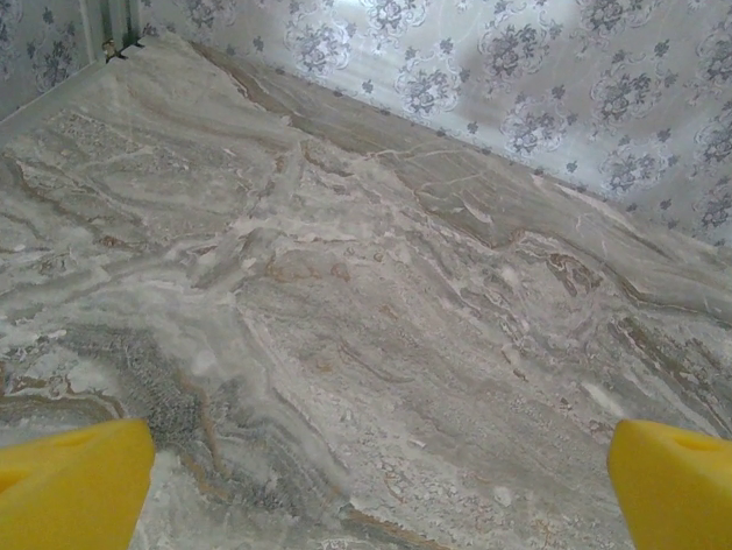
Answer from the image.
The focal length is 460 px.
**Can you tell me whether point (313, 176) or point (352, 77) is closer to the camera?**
Point (313, 176).

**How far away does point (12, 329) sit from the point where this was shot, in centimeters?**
22.9 cm.

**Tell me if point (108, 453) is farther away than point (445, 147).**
No.

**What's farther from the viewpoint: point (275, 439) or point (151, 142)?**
Point (151, 142).

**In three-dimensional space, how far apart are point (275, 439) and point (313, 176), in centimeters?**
21.5 cm.

